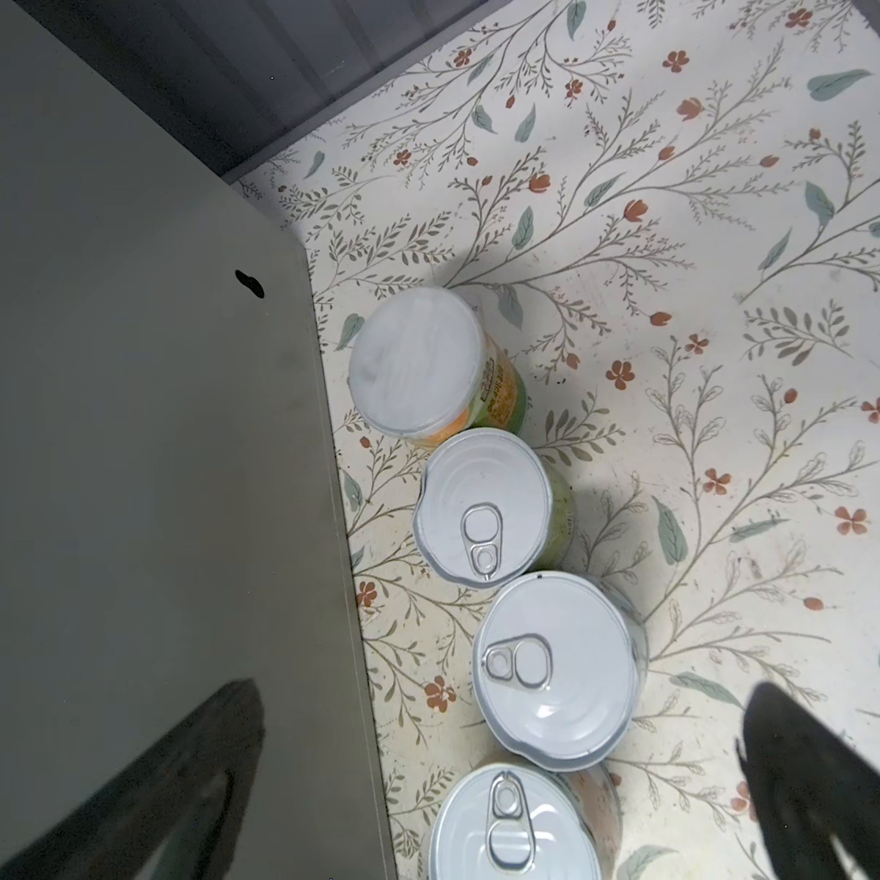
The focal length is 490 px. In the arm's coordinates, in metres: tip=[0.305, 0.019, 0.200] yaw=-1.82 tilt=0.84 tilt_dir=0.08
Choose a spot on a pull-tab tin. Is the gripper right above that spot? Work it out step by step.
Pull-tab tin: at (555, 666)
Going straight down, the gripper lands at: (601, 648)
Offset right in the picture ≈ -0.020 m
Offset up in the picture ≈ -0.007 m
Picture right, in the arm's axes = (cos(yaw), sin(yaw)) = (cos(-1.82), sin(-1.82)) = (-0.247, -0.969)
Picture up, in the arm's axes = (-sin(yaw), cos(yaw)) = (0.969, -0.247)
Move = offset right × picture right + offset up × picture up = -0.020 × (-0.247, -0.969) + (-0.007) × (0.969, -0.247) = (-0.002, 0.021) m
Goal = tip + move = (0.305, 0.019) + (-0.002, 0.021) = (0.303, 0.040) m
Length of the move = √((-0.002)² + 0.021²) = 0.021 m
Lined up (within 0.02 m)? 0.021 ≥ 0.02, so no
